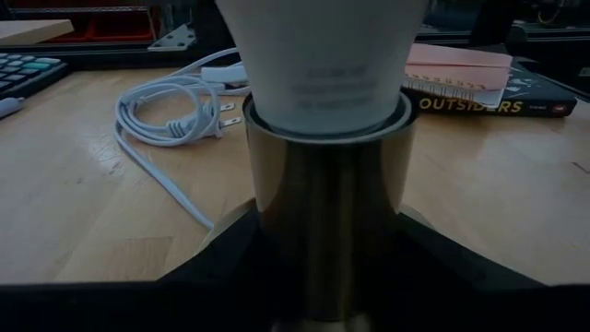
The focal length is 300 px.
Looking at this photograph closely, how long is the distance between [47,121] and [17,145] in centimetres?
4.0

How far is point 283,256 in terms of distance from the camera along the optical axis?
79mm

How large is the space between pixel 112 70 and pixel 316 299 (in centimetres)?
41.0

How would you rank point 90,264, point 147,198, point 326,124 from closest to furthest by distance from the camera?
point 326,124
point 90,264
point 147,198

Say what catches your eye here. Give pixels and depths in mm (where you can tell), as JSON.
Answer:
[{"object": "cord", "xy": [171, 115]}, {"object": "book", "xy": [489, 90], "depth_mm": 230}]

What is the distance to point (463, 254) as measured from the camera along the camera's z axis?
0.229ft

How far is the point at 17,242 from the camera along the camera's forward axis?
152mm

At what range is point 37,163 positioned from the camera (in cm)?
21.8

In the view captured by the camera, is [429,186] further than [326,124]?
Yes

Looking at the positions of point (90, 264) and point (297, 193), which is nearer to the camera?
point (297, 193)

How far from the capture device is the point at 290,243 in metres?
0.075

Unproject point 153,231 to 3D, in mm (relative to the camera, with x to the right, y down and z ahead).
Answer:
(-78, 35, 161)

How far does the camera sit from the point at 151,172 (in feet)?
0.669

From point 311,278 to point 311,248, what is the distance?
0.011 metres

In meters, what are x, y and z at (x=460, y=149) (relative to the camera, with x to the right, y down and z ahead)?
(0.118, -0.013, 0.215)

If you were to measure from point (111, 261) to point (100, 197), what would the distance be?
0.061 metres

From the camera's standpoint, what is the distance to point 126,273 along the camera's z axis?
0.450ft

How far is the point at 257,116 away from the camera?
6.7cm
